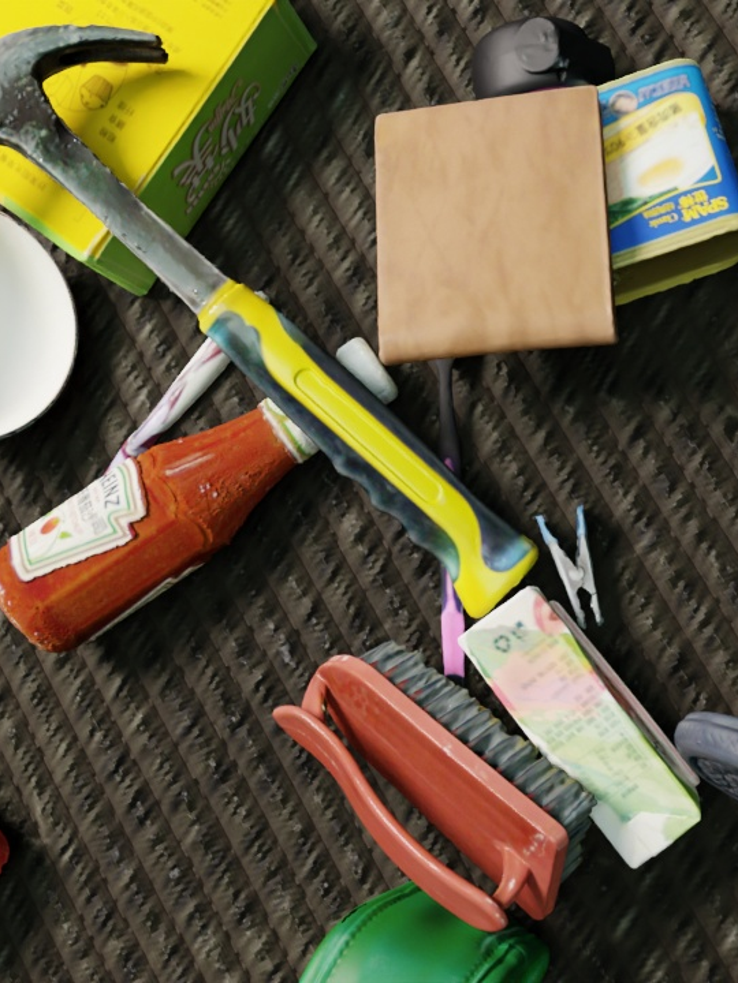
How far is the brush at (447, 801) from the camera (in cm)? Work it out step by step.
Edge pixels: (304, 695), (553, 910)
Actual size across the line of sight ≈ 14.1 cm
Apparent size = √((553 − 304)² + (910 − 695)²) = 329 px
Focal length ≈ 1250 px
Depth = focal length × actual size ÷ apparent size = 1250 × 14.1 ÷ 329 = 53.6 cm
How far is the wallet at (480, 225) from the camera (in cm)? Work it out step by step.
Edge pixels: (494, 98), (494, 353)
Actual size across the line of sight ≈ 10.9 cm
Apparent size = 353 − 98 = 255 px
Depth = focal length × actual size ÷ apparent size = 1250 × 10.9 ÷ 255 = 53.4 cm
